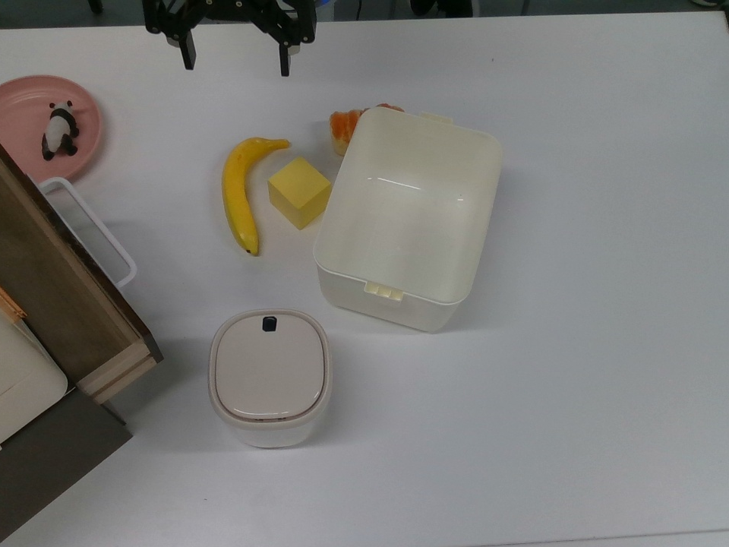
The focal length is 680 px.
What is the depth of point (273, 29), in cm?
59.4
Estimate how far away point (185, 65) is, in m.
0.65
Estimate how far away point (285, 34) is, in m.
0.61
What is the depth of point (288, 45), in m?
0.61
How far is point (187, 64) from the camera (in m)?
0.65
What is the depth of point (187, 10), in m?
0.60
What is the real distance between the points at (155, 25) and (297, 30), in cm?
12.8
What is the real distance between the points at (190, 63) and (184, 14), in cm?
6.2
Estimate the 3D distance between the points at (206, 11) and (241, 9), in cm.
3.1
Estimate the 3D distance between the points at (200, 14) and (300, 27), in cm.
8.7
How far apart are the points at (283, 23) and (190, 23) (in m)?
0.08
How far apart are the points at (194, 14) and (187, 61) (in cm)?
6.3
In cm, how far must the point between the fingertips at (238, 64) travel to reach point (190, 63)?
4.5
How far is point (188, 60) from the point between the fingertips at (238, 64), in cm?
4.7
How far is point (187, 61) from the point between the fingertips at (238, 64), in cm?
4.8
